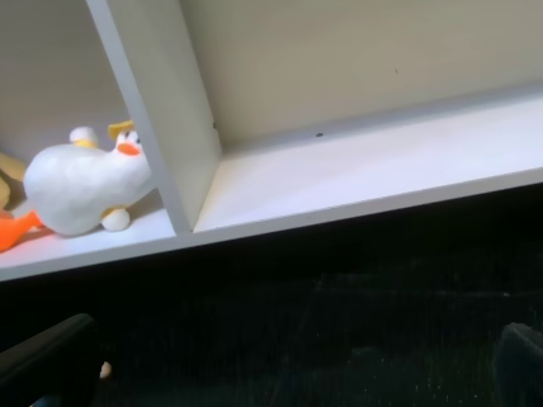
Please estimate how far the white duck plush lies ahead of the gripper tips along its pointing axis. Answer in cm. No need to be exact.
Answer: 22 cm
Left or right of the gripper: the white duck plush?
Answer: left
